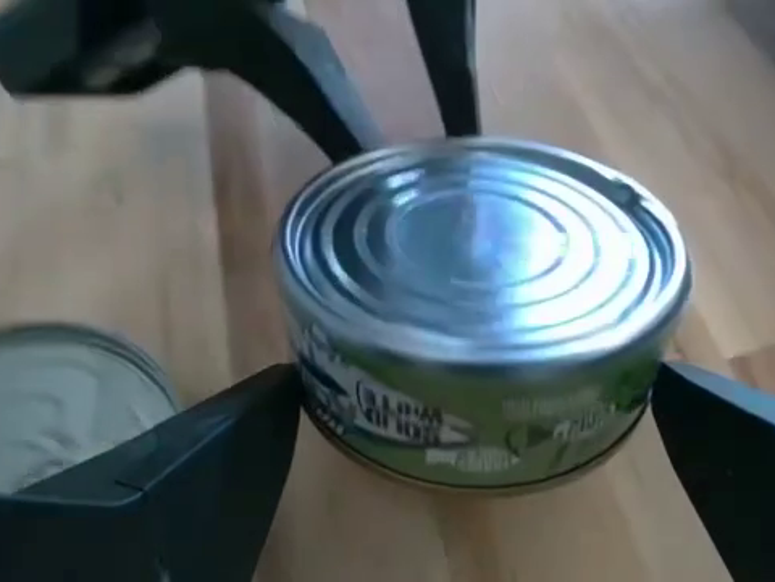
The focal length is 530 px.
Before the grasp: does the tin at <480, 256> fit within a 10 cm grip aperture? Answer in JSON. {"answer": true}
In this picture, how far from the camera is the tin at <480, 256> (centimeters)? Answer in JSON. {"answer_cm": 9.6}
